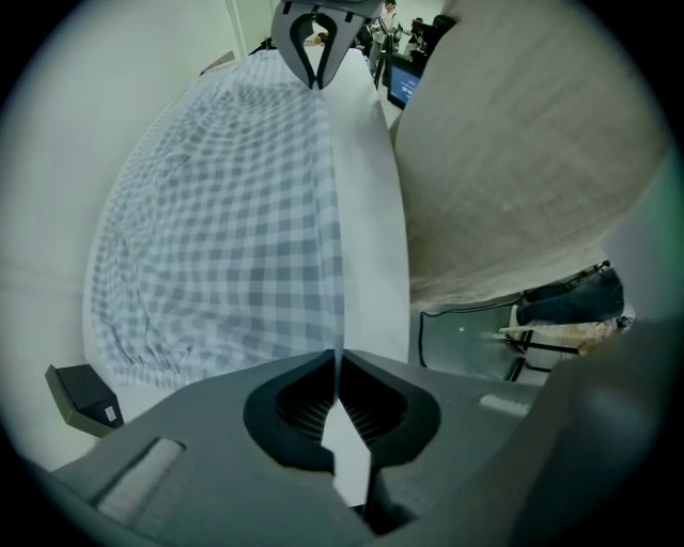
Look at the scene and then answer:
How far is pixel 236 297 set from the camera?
0.457 feet

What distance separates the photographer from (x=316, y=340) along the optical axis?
0.131 m

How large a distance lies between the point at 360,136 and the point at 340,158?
0.058 m

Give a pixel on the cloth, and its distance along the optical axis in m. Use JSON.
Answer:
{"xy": [235, 214], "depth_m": 0.153}

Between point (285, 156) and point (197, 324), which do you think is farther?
point (285, 156)

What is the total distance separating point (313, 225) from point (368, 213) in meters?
0.058

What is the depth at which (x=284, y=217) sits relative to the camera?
0.151 metres

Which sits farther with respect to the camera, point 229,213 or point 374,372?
point 229,213

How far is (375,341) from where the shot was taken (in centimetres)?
13.8

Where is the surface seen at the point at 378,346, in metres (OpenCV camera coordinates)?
(0.036, 0.069, 0.138)

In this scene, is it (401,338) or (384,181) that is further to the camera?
(384,181)

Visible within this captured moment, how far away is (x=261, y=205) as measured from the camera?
154 millimetres

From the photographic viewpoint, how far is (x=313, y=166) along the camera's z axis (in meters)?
0.154

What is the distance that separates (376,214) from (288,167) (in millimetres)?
113

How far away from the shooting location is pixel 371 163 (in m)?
0.173

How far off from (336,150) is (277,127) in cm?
9.7

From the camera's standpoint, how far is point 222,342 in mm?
128

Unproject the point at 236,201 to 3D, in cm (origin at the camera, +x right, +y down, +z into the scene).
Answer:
(-11.5, -7.9, 15.5)
